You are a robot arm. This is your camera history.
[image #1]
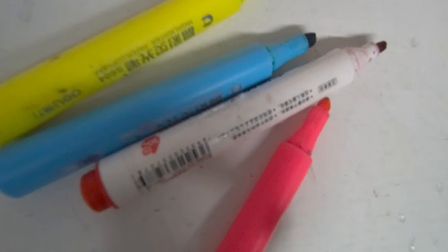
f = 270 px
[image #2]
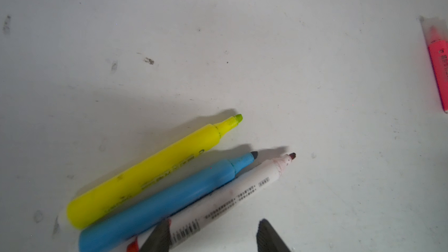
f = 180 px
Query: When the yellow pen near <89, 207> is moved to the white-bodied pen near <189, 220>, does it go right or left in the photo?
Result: right
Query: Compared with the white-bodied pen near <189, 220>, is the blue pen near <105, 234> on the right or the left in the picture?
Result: left
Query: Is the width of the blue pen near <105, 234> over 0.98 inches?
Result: no
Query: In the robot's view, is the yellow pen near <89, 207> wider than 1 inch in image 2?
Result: no
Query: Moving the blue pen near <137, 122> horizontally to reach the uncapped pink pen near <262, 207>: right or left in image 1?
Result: right
